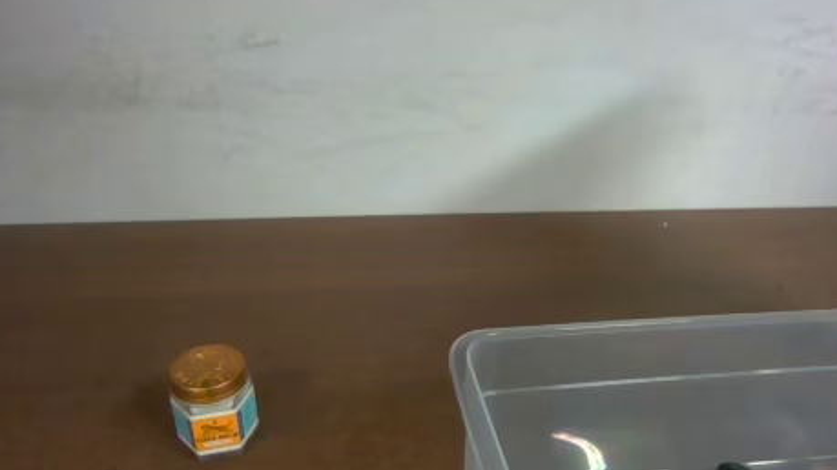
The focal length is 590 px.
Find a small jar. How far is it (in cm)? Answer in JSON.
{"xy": [214, 399], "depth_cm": 30.5}
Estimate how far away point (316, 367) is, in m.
0.399
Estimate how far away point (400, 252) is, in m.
0.555
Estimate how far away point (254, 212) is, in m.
0.606
